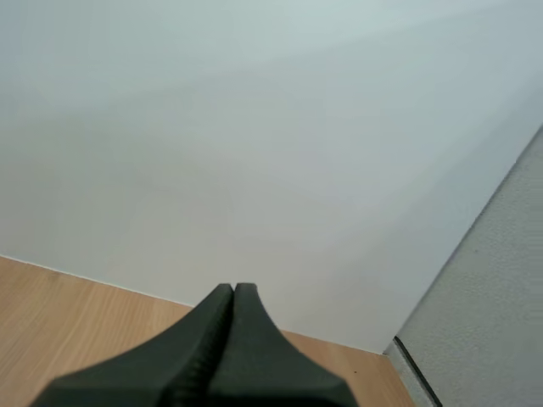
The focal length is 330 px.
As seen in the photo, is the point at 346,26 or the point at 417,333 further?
the point at 417,333

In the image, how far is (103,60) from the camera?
34.4cm

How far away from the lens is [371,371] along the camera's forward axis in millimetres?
529

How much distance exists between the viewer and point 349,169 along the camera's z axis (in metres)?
0.43

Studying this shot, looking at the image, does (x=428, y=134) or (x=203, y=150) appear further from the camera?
(x=428, y=134)

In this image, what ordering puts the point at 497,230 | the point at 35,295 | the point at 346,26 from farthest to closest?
the point at 497,230
the point at 35,295
the point at 346,26

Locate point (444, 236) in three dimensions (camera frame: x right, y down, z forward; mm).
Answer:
(259, 45, 497)

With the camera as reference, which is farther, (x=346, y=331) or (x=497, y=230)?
(x=346, y=331)

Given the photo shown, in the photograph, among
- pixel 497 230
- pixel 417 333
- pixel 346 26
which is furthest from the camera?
pixel 417 333

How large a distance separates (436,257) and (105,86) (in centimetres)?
51.0

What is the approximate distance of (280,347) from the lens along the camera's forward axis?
0.07 m

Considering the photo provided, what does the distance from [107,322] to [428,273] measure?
469mm

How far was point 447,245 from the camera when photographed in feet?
1.66

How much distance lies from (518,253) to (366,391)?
0.29m

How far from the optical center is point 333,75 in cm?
38.2

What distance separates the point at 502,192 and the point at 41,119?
60.1 centimetres

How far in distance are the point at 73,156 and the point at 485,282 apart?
0.56 meters

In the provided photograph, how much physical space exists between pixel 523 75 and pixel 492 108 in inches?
1.99

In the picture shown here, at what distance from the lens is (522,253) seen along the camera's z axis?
1.389ft

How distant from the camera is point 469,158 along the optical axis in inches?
17.73

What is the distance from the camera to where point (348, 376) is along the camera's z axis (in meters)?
0.49

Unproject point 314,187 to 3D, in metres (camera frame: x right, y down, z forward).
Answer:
(0.054, -0.025, 0.436)

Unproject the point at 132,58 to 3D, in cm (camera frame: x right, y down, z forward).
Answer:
(-15.0, -15.8, 34.7)
